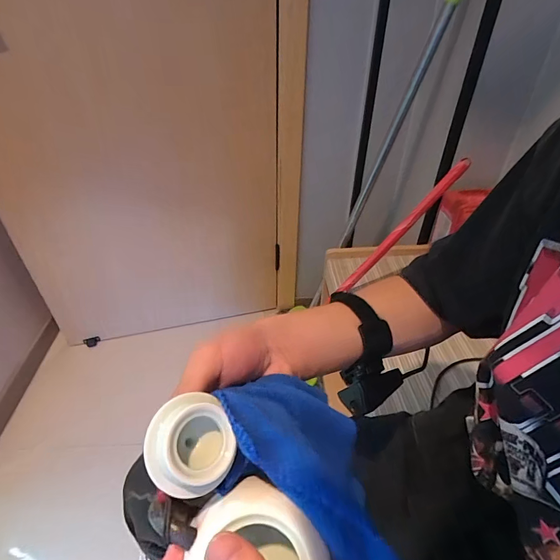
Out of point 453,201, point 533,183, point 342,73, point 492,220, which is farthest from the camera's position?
point 342,73

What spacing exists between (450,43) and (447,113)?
0.185m

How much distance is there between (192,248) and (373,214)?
1.974ft

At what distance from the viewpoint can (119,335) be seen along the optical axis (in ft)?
3.809

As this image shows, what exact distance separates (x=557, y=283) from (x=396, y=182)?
0.990m

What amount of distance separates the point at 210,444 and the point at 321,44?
1.068m

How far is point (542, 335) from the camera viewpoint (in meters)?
0.244

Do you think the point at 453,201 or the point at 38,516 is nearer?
the point at 453,201

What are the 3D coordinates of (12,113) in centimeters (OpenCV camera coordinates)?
(-49.6, -30.9, 67.0)

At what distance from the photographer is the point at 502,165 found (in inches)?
34.20

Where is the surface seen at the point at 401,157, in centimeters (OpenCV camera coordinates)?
(36.8, -37.1, 109.4)

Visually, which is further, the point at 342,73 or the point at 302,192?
the point at 302,192

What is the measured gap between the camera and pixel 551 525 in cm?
24.5

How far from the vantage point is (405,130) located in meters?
1.027

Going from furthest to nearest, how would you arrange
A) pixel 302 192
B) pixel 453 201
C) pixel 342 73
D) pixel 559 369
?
pixel 302 192 → pixel 342 73 → pixel 453 201 → pixel 559 369

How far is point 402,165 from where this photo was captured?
1108 millimetres

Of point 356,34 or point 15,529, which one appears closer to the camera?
point 15,529

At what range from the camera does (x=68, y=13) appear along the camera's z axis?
0.427 meters

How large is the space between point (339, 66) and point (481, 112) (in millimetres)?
487

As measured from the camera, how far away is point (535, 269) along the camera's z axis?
0.882 ft

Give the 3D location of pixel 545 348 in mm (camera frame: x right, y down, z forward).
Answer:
(181, 47, 246)

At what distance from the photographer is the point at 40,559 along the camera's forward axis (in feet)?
2.814

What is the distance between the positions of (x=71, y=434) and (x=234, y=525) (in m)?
1.053
